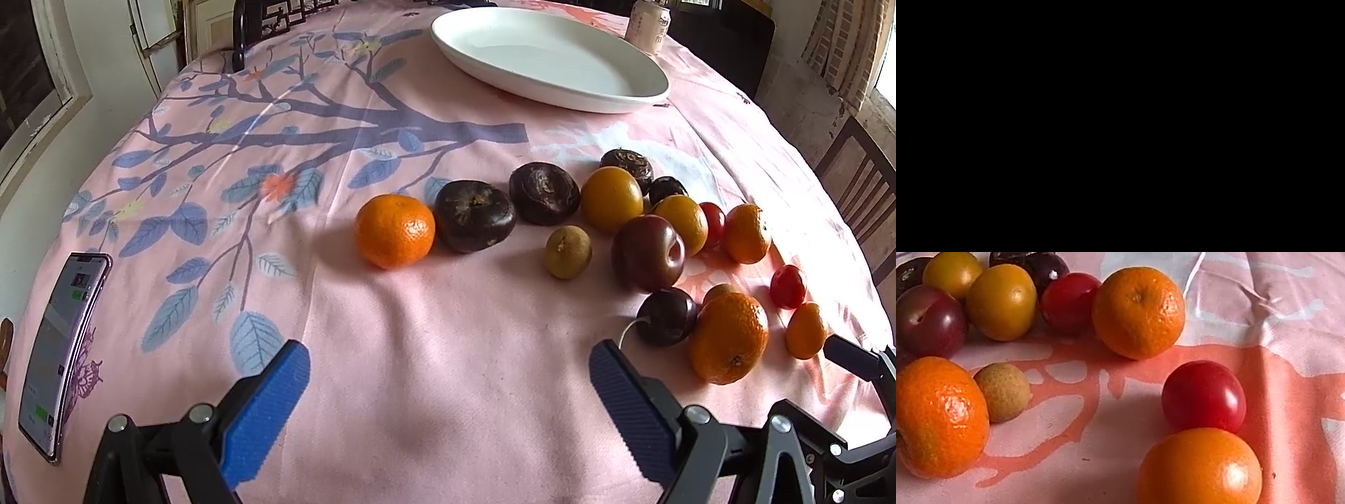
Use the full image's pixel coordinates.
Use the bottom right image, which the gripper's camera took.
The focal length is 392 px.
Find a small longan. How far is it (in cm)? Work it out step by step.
Pixel: (1003, 392)
Edge pixels: (994, 363), (1015, 417)
Size in pixels = √((1015 − 994)² + (417 − 363)²) = 58 px
Physical size ≈ 2.4 cm
Distance from the camera = focal length × physical size / size in pixels = 392 × 2.4 / 58 = 16.2 cm
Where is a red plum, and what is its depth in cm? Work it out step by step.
Pixel: (1203, 397)
Edge pixels: (1161, 394), (1246, 397)
Size in pixels = √((1246 − 1161)² + (397 − 394)²) = 85 px
Physical size ≈ 3.1 cm
Distance from the camera = focal length × physical size / size in pixels = 392 × 3.1 / 85 = 14.3 cm
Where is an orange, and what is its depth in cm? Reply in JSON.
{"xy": [1199, 484], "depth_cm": 10.8}
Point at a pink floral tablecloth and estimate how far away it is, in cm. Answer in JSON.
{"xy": [1335, 265], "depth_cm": 21.6}
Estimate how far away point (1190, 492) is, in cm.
10.8
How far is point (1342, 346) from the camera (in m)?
0.17
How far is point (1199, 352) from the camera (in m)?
0.18
